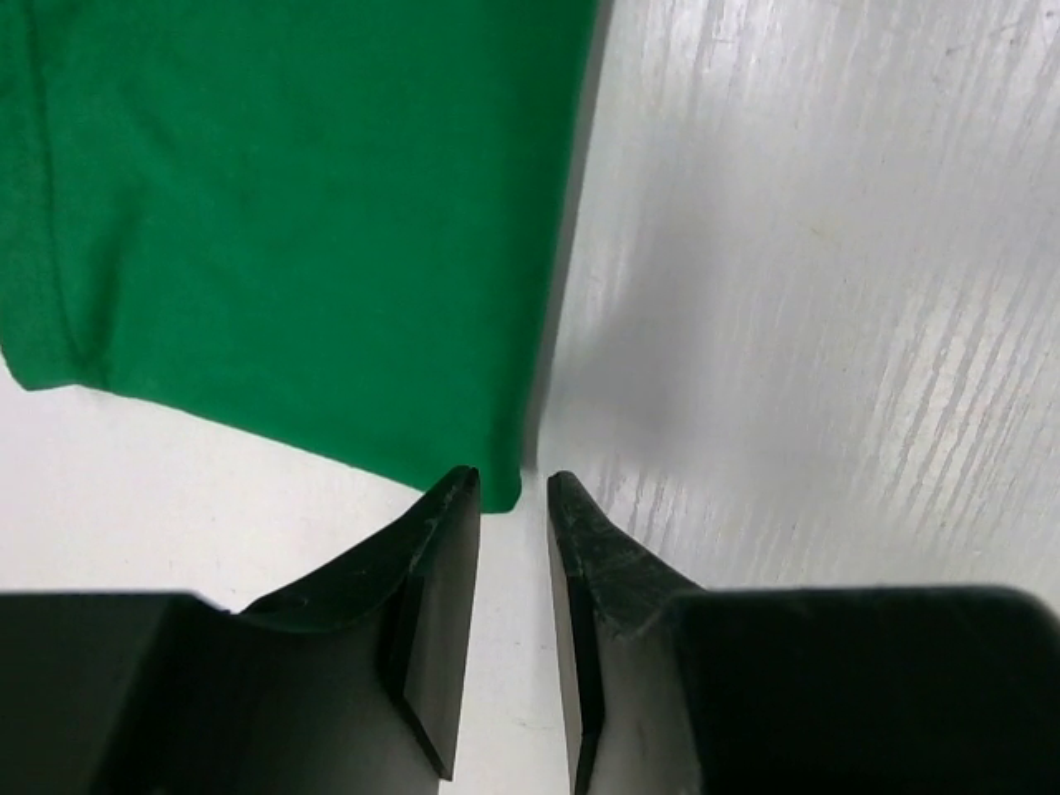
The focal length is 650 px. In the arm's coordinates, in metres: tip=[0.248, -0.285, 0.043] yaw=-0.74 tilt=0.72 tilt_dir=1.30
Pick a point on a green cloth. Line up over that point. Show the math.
Green cloth: pixel (282, 211)
Spot straight below the gripper: (554, 439)
Offset right in the image ≈ -0.074 m
Offset up in the image ≈ 0.061 m
Image right, in the arm's axes = (cos(yaw), sin(yaw)) = (cos(-0.74), sin(-0.74)) = (0.738, -0.674)
Image up, in the arm's axes = (-sin(yaw), cos(yaw)) = (0.674, 0.738)
Move = offset right × image right + offset up × image up = -0.074 × (0.738, -0.674) + 0.061 × (0.674, 0.738) = (-0.013, 0.095) m
Goal = tip + move = (0.248, -0.285) + (-0.013, 0.095) = (0.235, -0.190) m
Distance to move = √((-0.013)² + 0.095²) = 0.096 m
Already lined up (within 0.02 m)? 0.096 ≥ 0.02, so no
